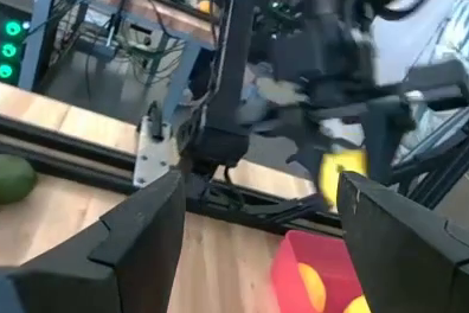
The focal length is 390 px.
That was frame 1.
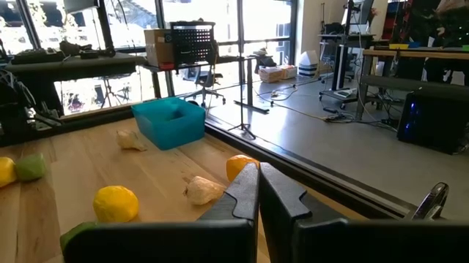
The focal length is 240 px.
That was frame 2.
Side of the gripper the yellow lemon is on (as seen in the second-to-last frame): right
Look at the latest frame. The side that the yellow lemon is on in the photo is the left.
